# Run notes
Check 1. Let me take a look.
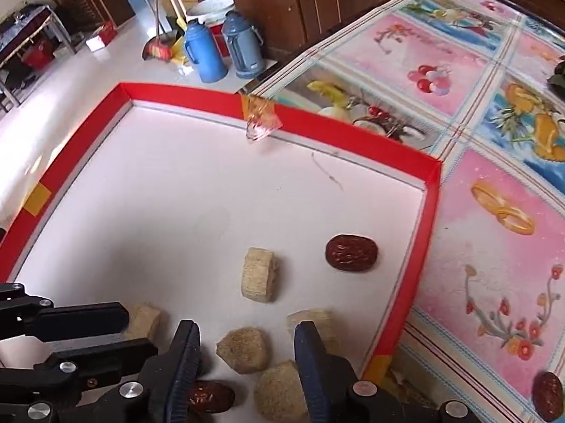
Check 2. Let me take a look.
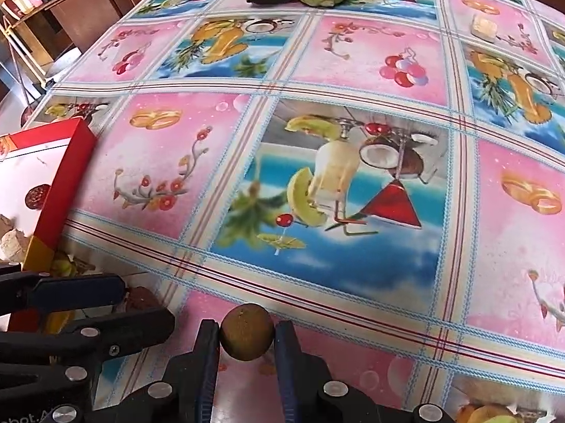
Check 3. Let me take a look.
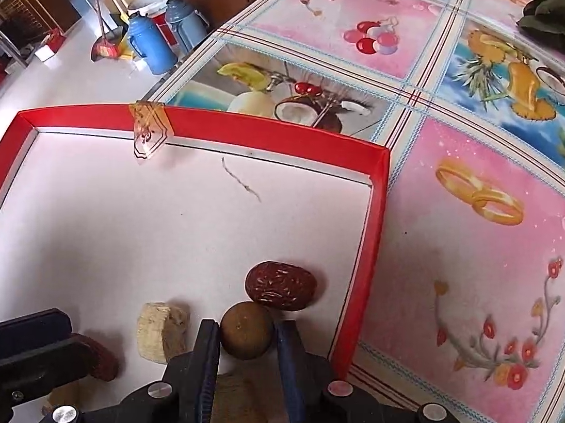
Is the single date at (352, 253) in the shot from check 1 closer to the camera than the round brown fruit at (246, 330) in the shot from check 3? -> No
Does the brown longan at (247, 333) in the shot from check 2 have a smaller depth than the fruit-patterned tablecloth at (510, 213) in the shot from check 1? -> Yes
